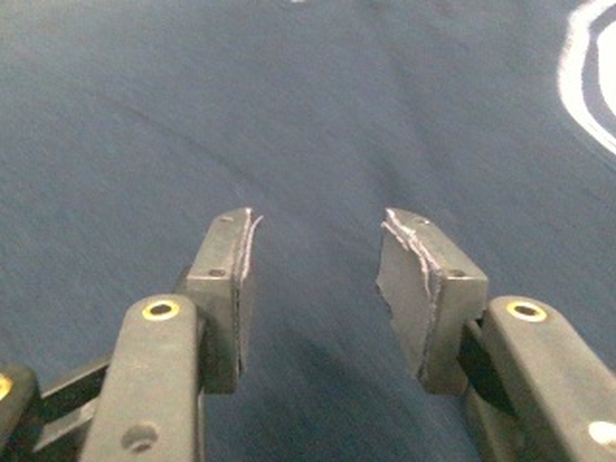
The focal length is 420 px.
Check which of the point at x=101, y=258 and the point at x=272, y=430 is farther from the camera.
the point at x=101, y=258
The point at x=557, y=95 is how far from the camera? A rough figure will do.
around 227 millimeters
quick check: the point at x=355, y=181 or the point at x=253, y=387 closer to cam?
the point at x=253, y=387
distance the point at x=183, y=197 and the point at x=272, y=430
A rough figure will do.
around 98 millimeters
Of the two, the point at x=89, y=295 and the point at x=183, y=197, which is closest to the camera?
the point at x=89, y=295
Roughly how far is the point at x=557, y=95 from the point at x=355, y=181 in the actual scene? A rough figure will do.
around 132 millimeters
